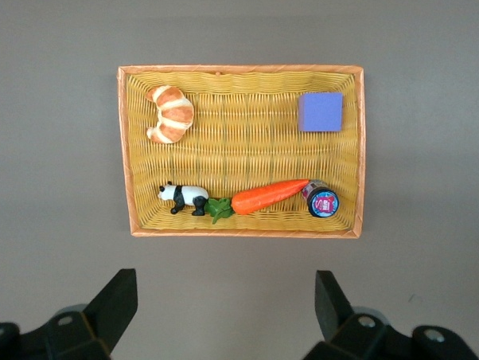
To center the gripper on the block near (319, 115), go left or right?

Right

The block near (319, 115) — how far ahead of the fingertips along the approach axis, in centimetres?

About 34.0cm

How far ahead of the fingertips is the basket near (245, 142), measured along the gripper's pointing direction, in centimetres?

About 40.6cm

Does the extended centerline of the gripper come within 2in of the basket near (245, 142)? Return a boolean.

False

